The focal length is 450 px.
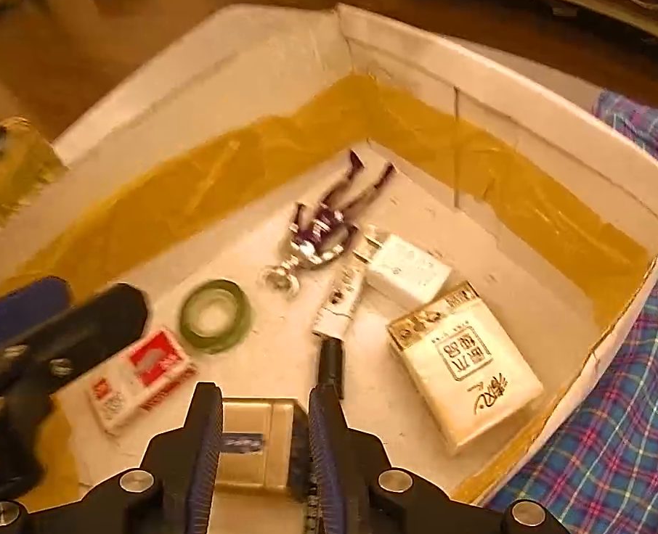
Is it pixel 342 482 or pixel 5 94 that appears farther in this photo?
pixel 5 94

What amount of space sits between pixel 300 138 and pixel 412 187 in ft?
0.27

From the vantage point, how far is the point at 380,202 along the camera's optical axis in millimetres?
307

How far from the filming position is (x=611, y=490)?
177mm

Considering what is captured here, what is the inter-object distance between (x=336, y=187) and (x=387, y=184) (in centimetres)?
3.6

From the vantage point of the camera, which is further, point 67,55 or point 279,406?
point 67,55

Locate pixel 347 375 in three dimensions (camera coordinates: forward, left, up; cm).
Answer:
(24.5, -1.1, -6.0)

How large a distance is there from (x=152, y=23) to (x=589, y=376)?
225.9 centimetres

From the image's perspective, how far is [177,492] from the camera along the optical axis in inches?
2.78

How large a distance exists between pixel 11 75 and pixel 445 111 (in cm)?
289.7

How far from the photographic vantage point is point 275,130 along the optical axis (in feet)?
0.92

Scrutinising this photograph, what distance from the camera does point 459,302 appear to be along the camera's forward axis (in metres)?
0.23

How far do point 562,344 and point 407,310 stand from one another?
0.312 ft

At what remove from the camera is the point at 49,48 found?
207.5cm

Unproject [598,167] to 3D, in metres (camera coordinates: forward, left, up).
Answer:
(0.169, -0.121, 0.044)

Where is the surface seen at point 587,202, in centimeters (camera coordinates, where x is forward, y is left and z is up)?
(18.9, -12.6, 3.1)

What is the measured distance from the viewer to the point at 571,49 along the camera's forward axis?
1.12 meters

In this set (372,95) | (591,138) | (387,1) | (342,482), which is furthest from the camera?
(387,1)

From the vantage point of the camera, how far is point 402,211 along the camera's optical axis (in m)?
0.30

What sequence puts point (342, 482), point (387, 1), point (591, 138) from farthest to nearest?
point (387, 1) > point (591, 138) > point (342, 482)

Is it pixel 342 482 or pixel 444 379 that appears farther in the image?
pixel 444 379

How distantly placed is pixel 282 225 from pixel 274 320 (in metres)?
0.07

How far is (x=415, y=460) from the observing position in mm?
212
